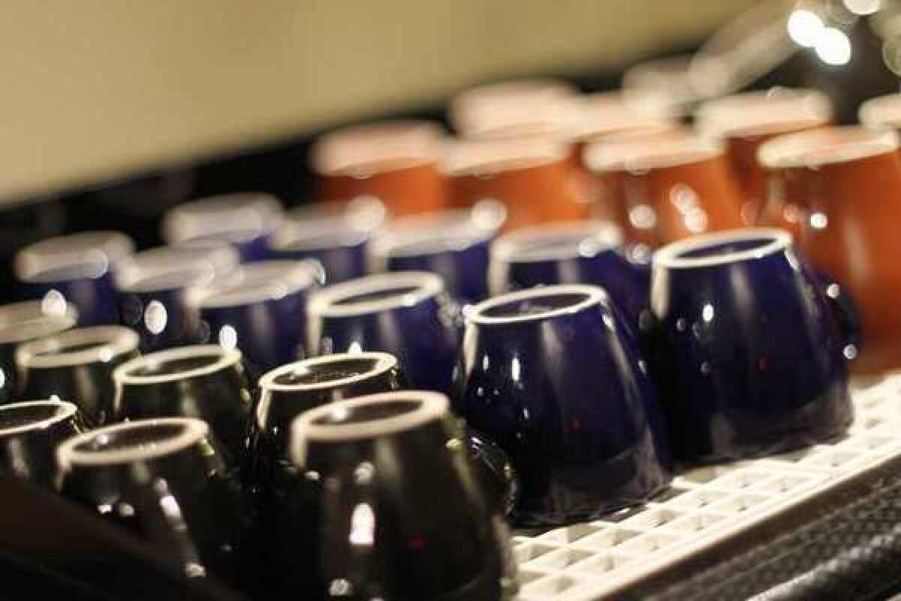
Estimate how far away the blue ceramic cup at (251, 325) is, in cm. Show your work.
Edge pixels: (198, 287), (318, 287)
Physical span ≈ 4.4 cm
Apparent span = 318 - 198 = 120 px
Focal length ≈ 2370 px
Depth = focal length × physical span / apparent span = 2370 × 4.4 / 120 = 86.9 cm
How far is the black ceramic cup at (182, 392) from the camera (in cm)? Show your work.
Edge pixels: (113, 404), (253, 404)
Physical span ≈ 4.4 cm
Apparent span = 253 - 113 = 140 px
Depth = focal length × physical span / apparent span = 2370 × 4.4 / 140 = 74.5 cm
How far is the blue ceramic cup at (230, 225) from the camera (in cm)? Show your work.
Edge pixels: (163, 221), (279, 221)
Physical span ≈ 5.8 cm
Apparent span = 279 - 163 = 116 px
Depth = focal length × physical span / apparent span = 2370 × 5.8 / 116 = 118.5 cm
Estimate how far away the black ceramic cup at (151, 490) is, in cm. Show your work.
Edge pixels: (55, 451), (237, 567)
Physical span ≈ 6.1 cm
Apparent span = √((237 - 55)² + (567 - 451)²) = 216 px
Depth = focal length × physical span / apparent span = 2370 × 6.1 / 216 = 66.9 cm
